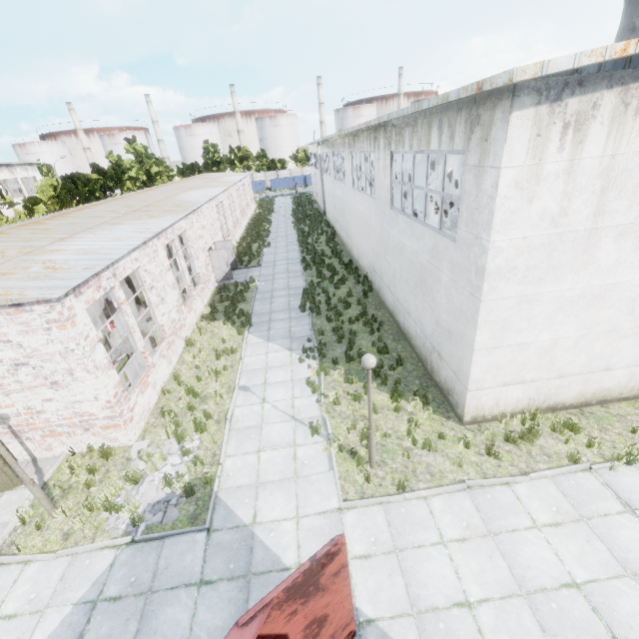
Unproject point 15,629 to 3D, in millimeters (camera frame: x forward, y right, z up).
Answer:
(6023, -5732, -5845)

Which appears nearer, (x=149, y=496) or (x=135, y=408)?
(x=149, y=496)

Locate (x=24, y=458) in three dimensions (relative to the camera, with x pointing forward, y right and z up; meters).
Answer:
(9.61, -8.87, -4.19)

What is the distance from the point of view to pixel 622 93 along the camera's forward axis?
5586 mm

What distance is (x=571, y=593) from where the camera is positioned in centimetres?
566

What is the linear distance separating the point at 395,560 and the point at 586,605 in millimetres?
3198

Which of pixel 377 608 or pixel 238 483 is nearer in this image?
pixel 377 608

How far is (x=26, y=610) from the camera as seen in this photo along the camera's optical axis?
20.6 feet

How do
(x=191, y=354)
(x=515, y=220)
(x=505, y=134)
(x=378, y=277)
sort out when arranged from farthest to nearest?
(x=378, y=277)
(x=191, y=354)
(x=515, y=220)
(x=505, y=134)

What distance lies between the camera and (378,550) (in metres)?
6.56

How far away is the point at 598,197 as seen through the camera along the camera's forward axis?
6.40m

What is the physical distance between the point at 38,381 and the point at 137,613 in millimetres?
6070

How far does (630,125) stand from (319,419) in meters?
9.65

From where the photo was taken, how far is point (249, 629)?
3.30 metres

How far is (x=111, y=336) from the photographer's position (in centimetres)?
1432

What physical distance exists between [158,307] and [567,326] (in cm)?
1337

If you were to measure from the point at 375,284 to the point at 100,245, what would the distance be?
486 inches

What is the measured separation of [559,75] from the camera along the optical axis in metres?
5.37

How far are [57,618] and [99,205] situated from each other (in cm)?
1967

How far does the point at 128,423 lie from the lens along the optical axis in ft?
31.5

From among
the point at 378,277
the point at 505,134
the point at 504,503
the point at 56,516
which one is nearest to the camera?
the point at 505,134

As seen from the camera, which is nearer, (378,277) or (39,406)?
(39,406)

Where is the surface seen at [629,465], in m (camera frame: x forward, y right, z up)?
(7.59, 7.37, -3.48)
